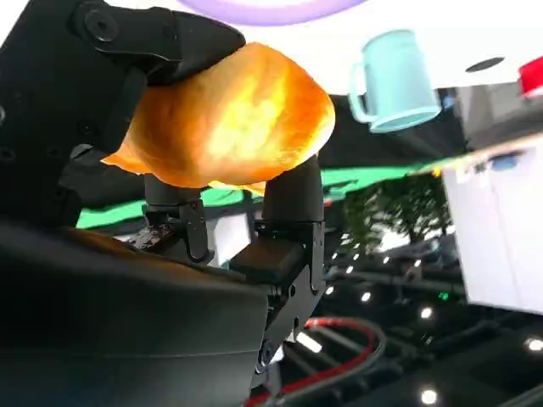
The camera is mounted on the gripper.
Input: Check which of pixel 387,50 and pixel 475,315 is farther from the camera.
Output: pixel 475,315
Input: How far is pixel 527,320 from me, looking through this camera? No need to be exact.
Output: 3.1 m
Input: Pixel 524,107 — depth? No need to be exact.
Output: 1.9 m
